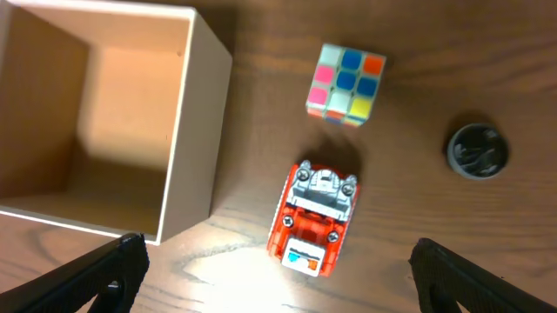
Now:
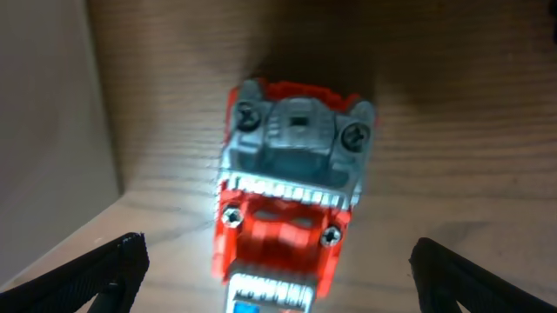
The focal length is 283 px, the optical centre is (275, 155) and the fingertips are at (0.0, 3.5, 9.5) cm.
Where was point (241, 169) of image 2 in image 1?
[297, 196]
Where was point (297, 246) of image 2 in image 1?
[318, 233]
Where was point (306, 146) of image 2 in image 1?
[326, 190]
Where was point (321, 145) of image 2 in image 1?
[333, 191]
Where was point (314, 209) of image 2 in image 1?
[327, 219]
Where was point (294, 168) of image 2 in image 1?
[320, 200]
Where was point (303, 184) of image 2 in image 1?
[324, 206]
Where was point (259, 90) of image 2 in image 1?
[310, 165]
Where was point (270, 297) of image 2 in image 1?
[305, 252]
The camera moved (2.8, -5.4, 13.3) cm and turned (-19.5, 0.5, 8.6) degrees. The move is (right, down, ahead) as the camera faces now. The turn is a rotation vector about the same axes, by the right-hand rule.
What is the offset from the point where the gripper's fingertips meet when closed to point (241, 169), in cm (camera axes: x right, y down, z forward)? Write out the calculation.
Match in image 1: (297, 196)
Lens distortion: small
Corrected for the turn = (297, 196) rotated by (19.5, -0.5, -8.6) degrees = (293, 95)
Parallax in y = 95 − 169 = -74 px
Pixels from centre = 95 − 155 = -60 px
Depth = (focal length × move down − pixels from centre × move ahead) / parallax = (283 × (-5.4) − (-60) × 13.3) / (-74) = (-1528.2 − (-798)) / (-74) = -730.2 / (-74) = 9.9 cm
Right of the camera = (x − centre x) × depth / focal length = (241 − 275) × 9.9 / 283 = -1.2 cm
Down from the camera = (y − centre y) × depth / focal length = (169 − 155) × 9.9 / 283 = 0.5 cm
Offset = (right, down, depth) − fingertips = (-1.2, 0.5, 9.9) − (0.0, 3.5, 9.5) = (-1.2, -3.0, 0.4) cm
Between the fingers? no
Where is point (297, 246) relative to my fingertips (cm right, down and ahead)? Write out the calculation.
Match in image 1: (318, 233)
Lens distortion: small
Corrected for the turn = (318, 233) rotated by (19.5, -0.5, -8.6) degrees = (318, 128)
Parallax in y = 128 − 246 = -118 px
Pixels from centre = 128 − 155 = -27 px
Depth = (focal length × move down − pixels from centre × move ahead) / parallax = (283 × (-5.4) − (-27) × 13.3) / (-118) = (-1528.2 − (-359.1)) / (-118) = -1169.1 / (-118) = 9.9 cm
Right of the camera = (x − centre x) × depth / focal length = (297 − 275) × 9.9 / 283 = 0.8 cm
Down from the camera = (y − centre y) × depth / focal length = (246 − 155) × 9.9 / 283 = 3.2 cm
Offset = (right, down, depth) − fingertips = (0.8, 3.2, 9.9) − (0.0, 3.5, 9.5) = (0.8, -0.3, 0.4) cm
Between the fingers? maybe
